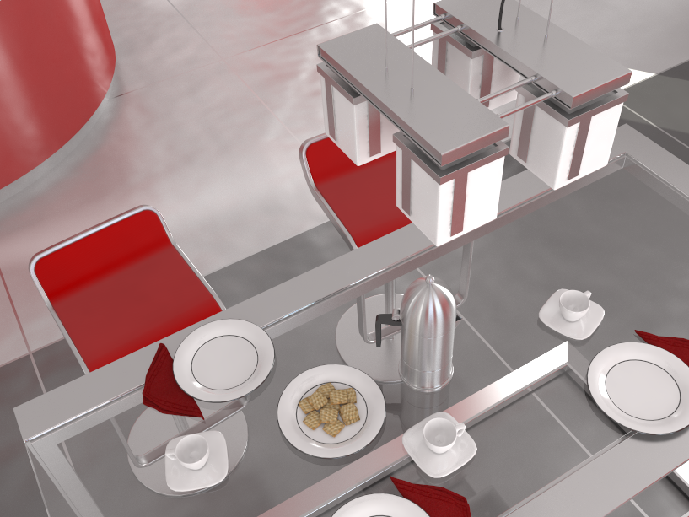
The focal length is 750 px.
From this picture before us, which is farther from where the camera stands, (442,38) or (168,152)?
(168,152)

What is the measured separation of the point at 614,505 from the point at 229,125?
2.96 metres

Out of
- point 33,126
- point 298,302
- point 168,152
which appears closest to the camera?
point 298,302

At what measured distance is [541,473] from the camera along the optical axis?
1373 mm

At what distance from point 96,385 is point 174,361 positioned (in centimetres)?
17

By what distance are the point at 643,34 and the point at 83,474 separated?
394cm

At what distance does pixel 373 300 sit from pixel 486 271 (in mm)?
272

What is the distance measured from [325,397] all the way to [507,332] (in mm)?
416

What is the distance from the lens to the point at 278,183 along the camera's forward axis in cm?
351

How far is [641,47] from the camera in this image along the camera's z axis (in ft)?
13.6

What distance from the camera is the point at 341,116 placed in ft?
3.55

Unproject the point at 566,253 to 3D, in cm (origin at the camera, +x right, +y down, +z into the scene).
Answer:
(52, -1, 175)

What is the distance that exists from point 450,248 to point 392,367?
14.6 inches

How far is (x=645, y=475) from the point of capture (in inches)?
53.6

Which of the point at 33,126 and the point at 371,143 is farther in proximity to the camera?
the point at 33,126

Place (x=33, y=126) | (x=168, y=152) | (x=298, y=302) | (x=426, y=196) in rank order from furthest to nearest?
(x=168, y=152) > (x=33, y=126) > (x=298, y=302) > (x=426, y=196)

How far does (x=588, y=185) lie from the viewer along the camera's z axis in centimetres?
191

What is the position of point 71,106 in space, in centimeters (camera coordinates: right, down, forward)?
(-133, -74, 363)

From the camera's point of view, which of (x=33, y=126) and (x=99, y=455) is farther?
(x=33, y=126)

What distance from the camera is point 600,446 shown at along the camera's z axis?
4.61 feet

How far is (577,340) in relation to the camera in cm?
157

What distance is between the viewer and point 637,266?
1.71 meters

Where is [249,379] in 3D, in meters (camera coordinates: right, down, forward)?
(-0.20, 0.25, 1.54)
